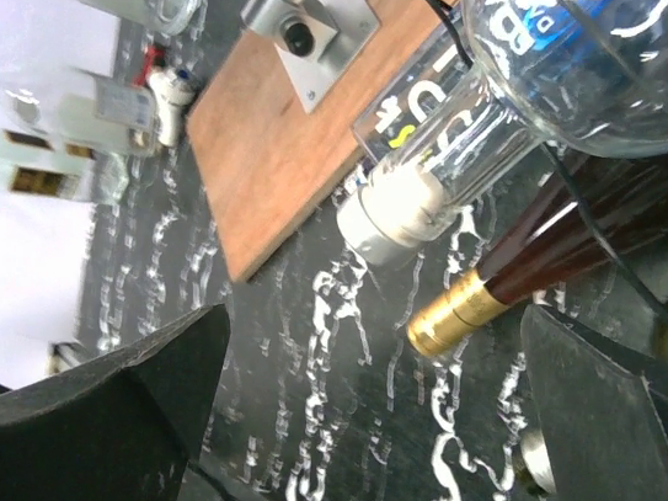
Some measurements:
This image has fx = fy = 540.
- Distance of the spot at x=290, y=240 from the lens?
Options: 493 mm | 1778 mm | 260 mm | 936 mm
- 493 mm
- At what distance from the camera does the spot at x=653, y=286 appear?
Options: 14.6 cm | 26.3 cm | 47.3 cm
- 26.3 cm
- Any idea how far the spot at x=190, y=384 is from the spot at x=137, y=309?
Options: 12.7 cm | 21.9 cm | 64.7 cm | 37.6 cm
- 64.7 cm
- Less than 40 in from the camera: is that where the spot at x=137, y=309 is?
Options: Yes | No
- Yes
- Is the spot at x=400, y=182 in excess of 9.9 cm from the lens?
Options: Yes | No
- Yes
